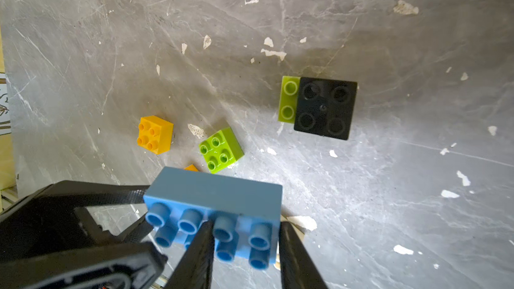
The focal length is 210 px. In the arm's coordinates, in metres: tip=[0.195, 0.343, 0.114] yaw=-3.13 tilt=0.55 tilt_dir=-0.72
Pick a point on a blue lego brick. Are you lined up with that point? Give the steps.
Blue lego brick: at (187, 198)
Spot straight below the gripper: (243, 232)
Offset right in the image ~ -0.025 m
Offset up in the image ~ 0.014 m
Image right, in the arm's axes = (cos(yaw), sin(yaw)) = (cos(-3.13), sin(-3.13)) = (-1.000, -0.012)
Image up, in the arm's axes = (-sin(yaw), cos(yaw)) = (0.012, -1.000)
Move = offset right * image right + offset up * image up = -0.025 * (-1.000, -0.012) + 0.014 * (0.012, -1.000) = (0.025, -0.014) m
New position = tip + move = (0.195, 0.343) + (0.025, -0.014) = (0.220, 0.329) m
Length of the move = sqrt(0.025**2 + (-0.014)**2) = 0.029 m
Lined up (within 0.02 m)? 0.029 >= 0.02, so no
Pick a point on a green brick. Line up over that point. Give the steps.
Green brick: at (220, 149)
Spot straight below the gripper: (243, 232)
Offset right in the image ~ -0.064 m
Offset up in the image ~ 0.008 m
Image right, in the arm's axes = (cos(yaw), sin(yaw)) = (cos(-3.13), sin(-3.13)) = (-1.000, -0.012)
Image up, in the arm's axes = (-sin(yaw), cos(yaw)) = (0.012, -1.000)
Move = offset right * image right + offset up * image up = -0.064 * (-1.000, -0.012) + 0.008 * (0.012, -1.000) = (0.064, -0.007) m
New position = tip + move = (0.195, 0.343) + (0.064, -0.007) = (0.259, 0.336) m
Length of the move = sqrt(0.064**2 + (-0.007)**2) = 0.064 m
Lined up to begin with (within 0.02 m)? 0.064 >= 0.02, so no
